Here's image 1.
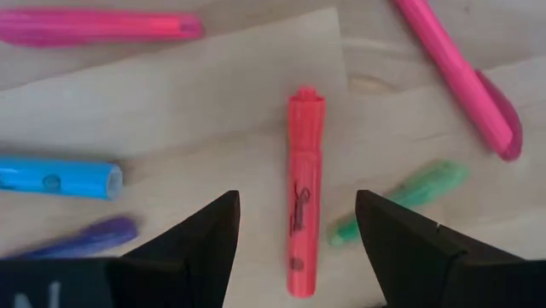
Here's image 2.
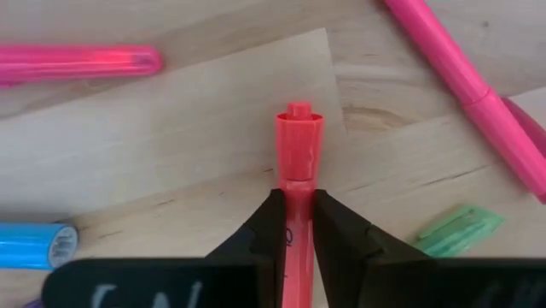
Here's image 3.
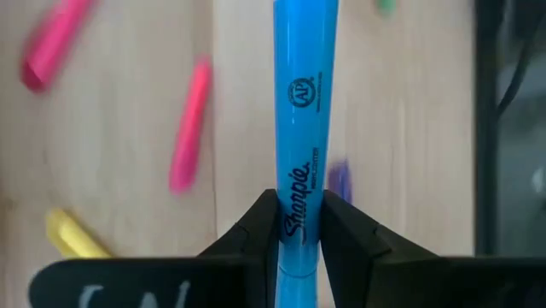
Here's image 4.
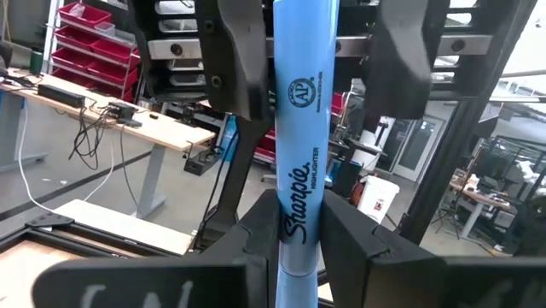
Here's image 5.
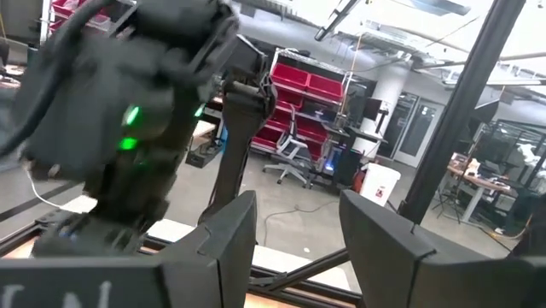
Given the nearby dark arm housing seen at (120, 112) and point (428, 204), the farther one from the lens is point (428, 204).
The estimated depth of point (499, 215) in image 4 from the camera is 432.0 cm.
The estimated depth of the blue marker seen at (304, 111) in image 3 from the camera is 7.8 cm.
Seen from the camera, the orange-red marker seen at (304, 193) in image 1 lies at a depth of 14.2 cm.
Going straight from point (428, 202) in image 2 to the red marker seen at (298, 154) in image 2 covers 7.3 cm.
